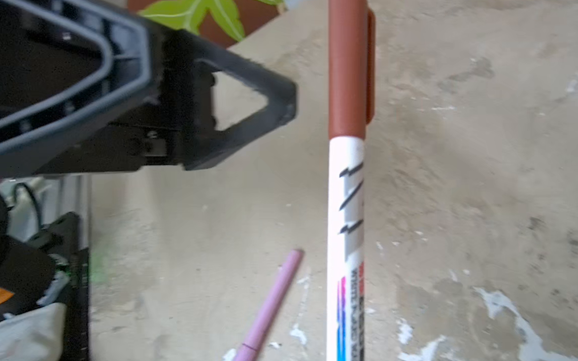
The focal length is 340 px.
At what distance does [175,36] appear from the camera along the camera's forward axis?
0.191 m

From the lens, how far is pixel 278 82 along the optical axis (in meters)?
0.158

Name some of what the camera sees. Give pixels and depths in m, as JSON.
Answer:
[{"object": "white marker", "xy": [345, 254], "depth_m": 0.089}]

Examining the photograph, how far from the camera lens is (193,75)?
18.7cm

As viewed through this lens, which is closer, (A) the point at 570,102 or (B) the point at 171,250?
(A) the point at 570,102

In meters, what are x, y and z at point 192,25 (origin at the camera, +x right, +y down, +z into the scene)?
(-0.147, -0.227, 0.598)

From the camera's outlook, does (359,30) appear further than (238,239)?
No

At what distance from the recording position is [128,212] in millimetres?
438

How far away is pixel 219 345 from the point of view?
0.899 feet

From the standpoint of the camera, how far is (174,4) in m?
0.575

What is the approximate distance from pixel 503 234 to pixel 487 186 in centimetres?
4.2

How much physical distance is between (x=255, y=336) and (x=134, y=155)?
0.151 meters

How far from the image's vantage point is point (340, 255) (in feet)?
0.294

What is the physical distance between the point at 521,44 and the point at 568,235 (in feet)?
0.672

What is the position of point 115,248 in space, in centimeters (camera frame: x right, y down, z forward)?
(-18.8, 7.3, 40.6)

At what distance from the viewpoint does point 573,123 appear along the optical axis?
24.9 cm

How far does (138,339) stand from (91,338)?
0.059 m

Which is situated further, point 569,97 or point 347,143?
point 569,97
